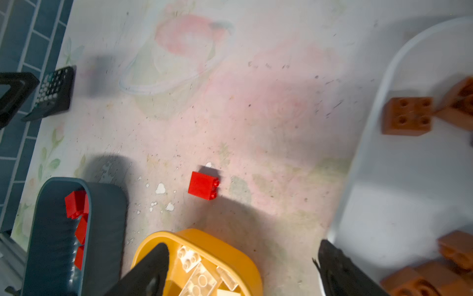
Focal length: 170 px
The answer for where the red lego @ (204, 184) is vertically in the image relative to the small brown lego @ (404, 283) is up.
the small brown lego @ (404, 283) is the destination; in depth from the camera, the red lego @ (204, 184) goes closer
To reach the red lego @ (204, 184), the small brown lego @ (404, 283) would have to move horizontally in the image, toward the left.
